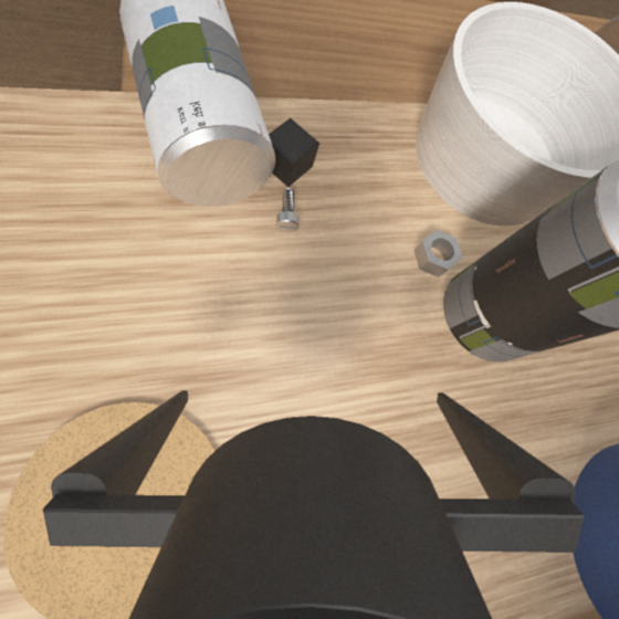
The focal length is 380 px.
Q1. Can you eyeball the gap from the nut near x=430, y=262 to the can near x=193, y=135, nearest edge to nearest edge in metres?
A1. 0.107 meters

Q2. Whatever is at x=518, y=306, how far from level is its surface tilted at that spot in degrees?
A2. 90 degrees

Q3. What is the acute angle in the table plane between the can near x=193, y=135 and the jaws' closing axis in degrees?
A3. 72 degrees

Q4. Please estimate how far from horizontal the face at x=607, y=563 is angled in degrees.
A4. 88 degrees

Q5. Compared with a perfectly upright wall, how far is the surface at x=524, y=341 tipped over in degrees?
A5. 0 degrees

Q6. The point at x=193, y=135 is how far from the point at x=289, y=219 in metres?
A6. 0.073 meters

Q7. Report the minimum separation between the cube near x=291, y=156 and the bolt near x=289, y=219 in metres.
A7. 0.007 meters

